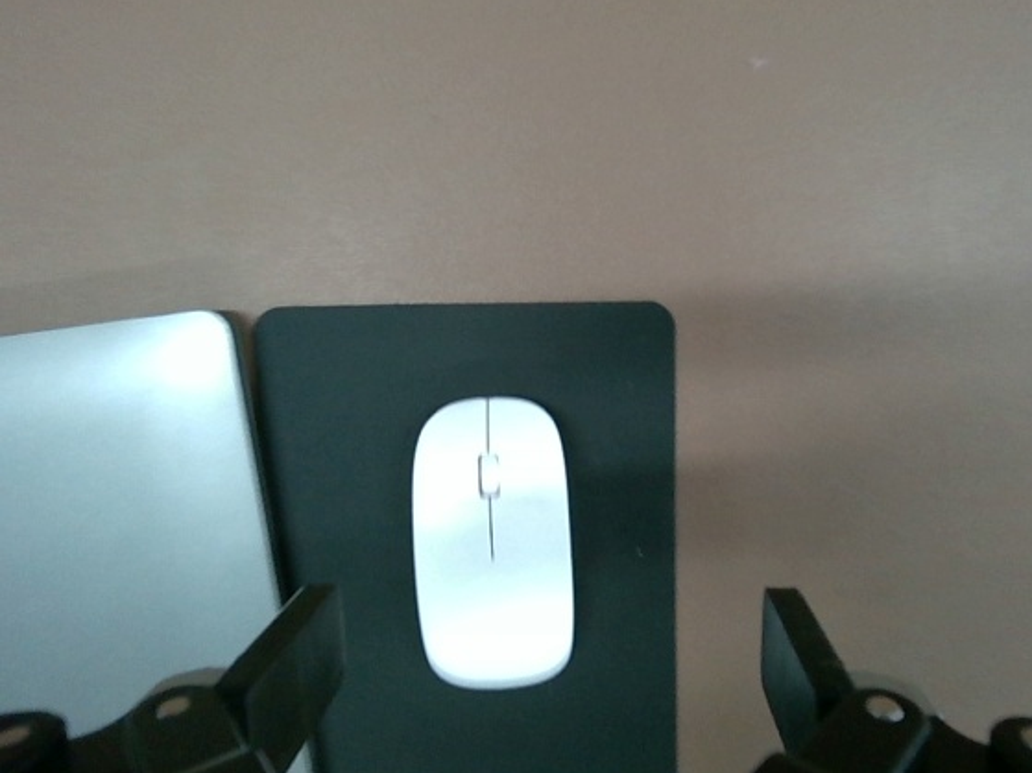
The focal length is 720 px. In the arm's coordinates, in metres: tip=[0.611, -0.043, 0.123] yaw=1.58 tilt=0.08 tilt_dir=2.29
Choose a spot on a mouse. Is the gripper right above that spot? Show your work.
Mouse: at (492, 539)
Where the gripper would land: (552, 505)
Error right in the picture ≈ -0.024 m
Error up in the picture ≈ -0.013 m
Picture right, in the arm's axes = (cos(yaw), sin(yaw)) = (cos(1.58), sin(1.58)) = (-0.009, 1.000)
Picture up, in the arm's axes = (-sin(yaw), cos(yaw)) = (-1.000, -0.009)
Move = error right × picture right + error up × picture up = -0.024 × (-0.009, 1.000) + (-0.013) × (-1.000, -0.009) = (0.013, -0.024) m
Goal = tip + move = (0.611, -0.043) + (0.013, -0.024) = (0.624, -0.067) m
Distance to move = √(0.013² + (-0.024)²) = 0.027 m
Lined up (within 0.02 m)? 0.027 ≥ 0.02, so no
